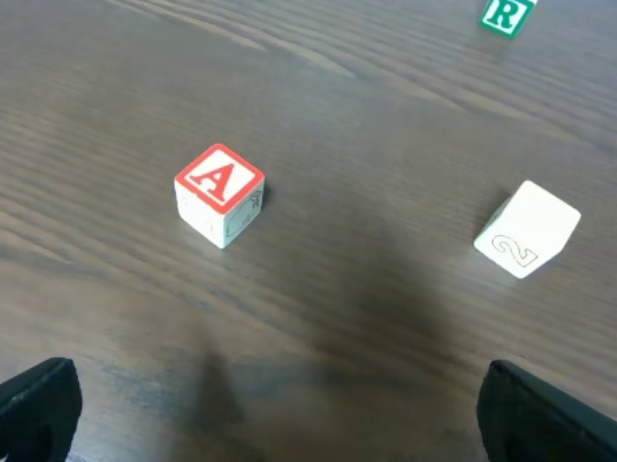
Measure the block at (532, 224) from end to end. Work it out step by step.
Actual span ≈ 4.1 cm
Edges: (503, 266), (553, 196)
Apparent span = √((553 − 503)² + (266 − 196)²) = 86 px
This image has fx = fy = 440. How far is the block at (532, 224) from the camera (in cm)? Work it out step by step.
Distance from the camera = focal length × actual span / apparent span = 440 × 4.1 / 86 = 21.0 cm
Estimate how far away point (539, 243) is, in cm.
19.9
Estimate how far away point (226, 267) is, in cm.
20.7
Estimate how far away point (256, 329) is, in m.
0.193
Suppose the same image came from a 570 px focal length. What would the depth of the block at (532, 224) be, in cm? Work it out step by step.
Distance from the camera = focal length × actual span / apparent span = 570 × 4.1 / 86 = 27.2 cm
